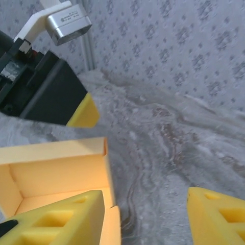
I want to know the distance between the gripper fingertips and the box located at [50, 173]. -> 23.3 cm
